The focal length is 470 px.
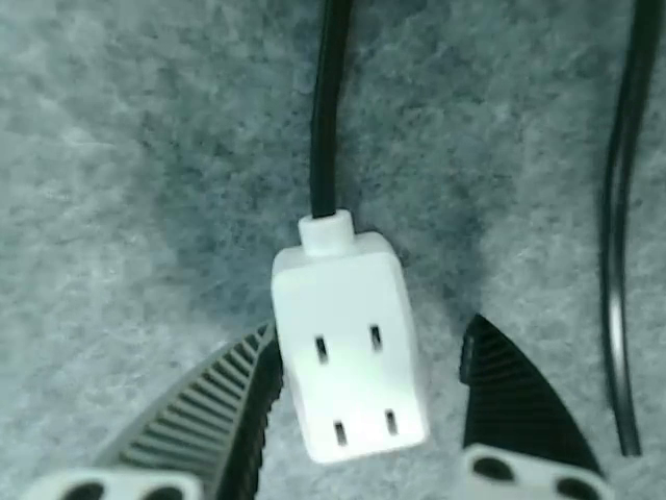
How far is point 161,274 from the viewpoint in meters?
0.111

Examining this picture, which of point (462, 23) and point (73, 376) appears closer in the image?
point (462, 23)

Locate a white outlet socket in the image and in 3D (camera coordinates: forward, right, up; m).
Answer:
(348, 354), at (0.101, 0.004, -0.022)

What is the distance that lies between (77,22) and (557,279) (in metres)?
0.124

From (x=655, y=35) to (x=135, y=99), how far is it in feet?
0.329

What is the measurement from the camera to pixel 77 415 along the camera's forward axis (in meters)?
0.125

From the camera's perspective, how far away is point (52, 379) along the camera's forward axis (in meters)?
0.120

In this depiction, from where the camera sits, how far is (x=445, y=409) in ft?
0.448

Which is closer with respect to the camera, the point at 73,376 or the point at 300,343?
the point at 300,343

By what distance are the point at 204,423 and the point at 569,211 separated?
0.315ft

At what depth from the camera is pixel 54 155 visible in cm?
9.9

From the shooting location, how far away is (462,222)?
0.114 metres

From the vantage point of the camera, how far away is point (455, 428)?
14.0 centimetres

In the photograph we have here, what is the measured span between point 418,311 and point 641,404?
81 mm

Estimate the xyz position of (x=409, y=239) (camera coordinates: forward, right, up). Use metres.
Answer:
(0.114, 0.019, 0.003)

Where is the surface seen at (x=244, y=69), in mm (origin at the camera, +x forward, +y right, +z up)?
(96, -18, 37)

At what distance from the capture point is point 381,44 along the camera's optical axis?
0.317 ft
